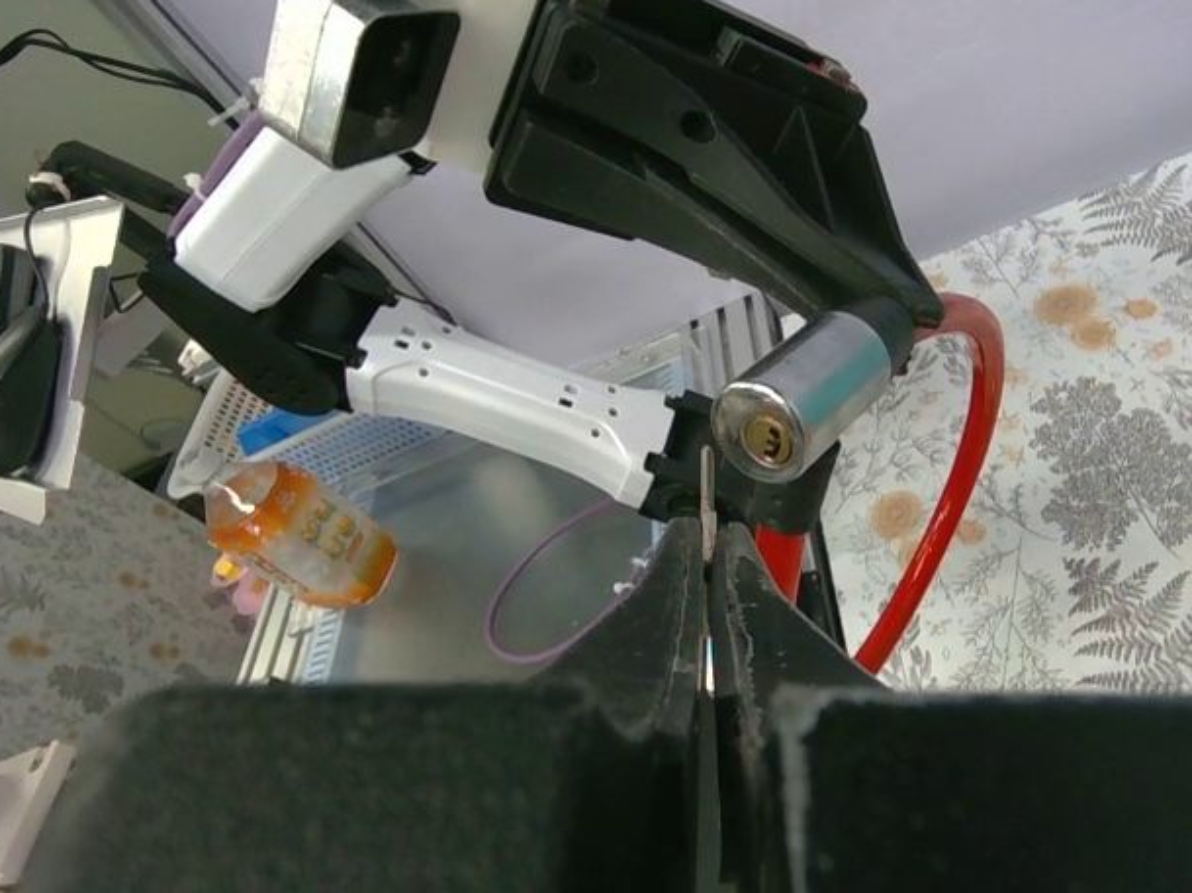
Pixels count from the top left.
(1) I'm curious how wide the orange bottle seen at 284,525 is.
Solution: 9.5 centimeters
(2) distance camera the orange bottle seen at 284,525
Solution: 71.3 centimeters
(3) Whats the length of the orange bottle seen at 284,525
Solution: 17.4 centimeters
